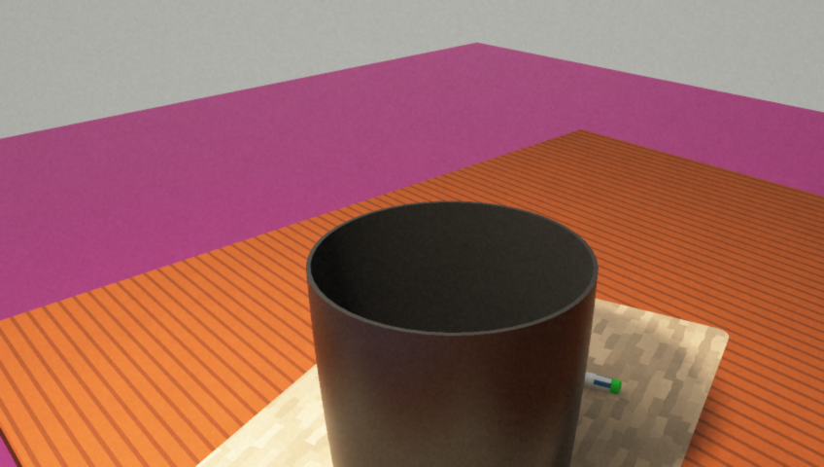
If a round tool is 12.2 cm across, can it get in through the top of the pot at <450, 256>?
Yes.
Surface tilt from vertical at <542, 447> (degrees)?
~3 deg.
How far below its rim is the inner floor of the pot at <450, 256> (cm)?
~18.1 cm.
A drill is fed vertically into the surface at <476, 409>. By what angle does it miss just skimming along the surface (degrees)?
~2 deg.
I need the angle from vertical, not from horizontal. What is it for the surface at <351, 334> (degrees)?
~1 deg.
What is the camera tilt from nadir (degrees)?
~65 deg.
